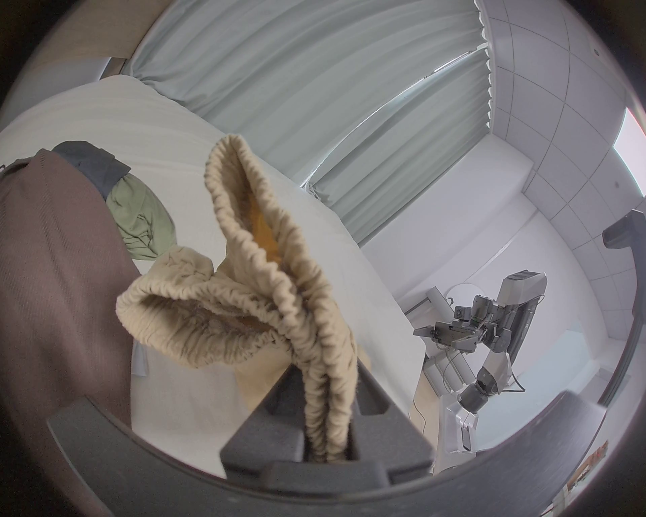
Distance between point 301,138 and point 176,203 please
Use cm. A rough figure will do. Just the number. 109
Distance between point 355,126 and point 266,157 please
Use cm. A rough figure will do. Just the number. 69
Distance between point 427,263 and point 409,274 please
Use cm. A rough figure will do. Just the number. 26
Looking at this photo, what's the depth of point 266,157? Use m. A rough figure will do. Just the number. 1.07
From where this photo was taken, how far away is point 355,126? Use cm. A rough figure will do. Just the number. 110
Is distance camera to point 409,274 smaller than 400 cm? Yep
